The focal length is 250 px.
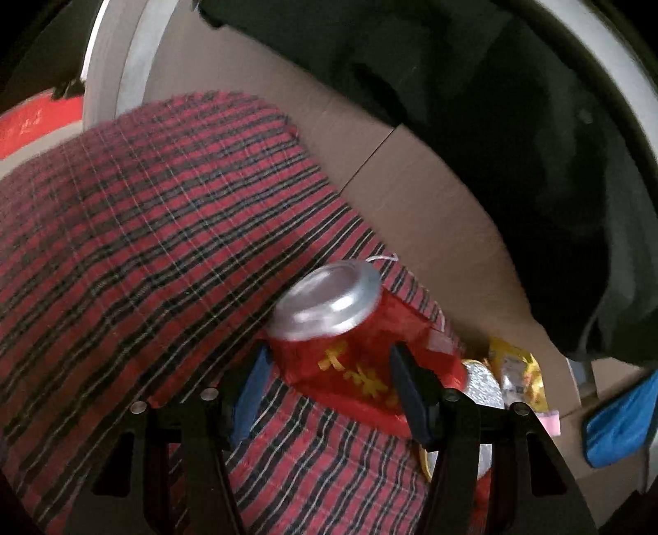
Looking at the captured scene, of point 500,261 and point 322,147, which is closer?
point 500,261

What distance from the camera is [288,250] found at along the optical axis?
0.165 m

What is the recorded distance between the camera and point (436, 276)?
0.229m

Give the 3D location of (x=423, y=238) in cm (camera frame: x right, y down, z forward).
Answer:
(8.6, -3.6, 21.9)

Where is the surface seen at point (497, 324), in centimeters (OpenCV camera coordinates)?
(17.3, 4.8, 21.6)

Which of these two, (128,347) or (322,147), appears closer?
(128,347)

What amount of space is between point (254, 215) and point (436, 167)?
0.150 metres

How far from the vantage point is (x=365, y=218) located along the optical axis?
0.239 metres

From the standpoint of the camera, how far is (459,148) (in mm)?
159

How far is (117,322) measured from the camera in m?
0.084

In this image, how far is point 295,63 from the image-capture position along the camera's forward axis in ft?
0.522

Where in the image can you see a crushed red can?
(346, 338)

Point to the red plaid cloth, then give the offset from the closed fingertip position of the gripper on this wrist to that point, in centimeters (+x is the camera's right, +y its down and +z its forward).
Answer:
(136, 231), offset (-10.6, -6.1, -2.3)

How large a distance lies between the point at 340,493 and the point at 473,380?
0.408 feet

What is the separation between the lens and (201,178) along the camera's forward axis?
0.146m

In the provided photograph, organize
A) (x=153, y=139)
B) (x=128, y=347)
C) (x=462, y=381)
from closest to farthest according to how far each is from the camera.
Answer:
(x=128, y=347)
(x=462, y=381)
(x=153, y=139)

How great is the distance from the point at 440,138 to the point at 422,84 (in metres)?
0.047

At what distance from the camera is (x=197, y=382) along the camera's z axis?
0.311 feet

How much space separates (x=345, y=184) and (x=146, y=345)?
0.692 ft
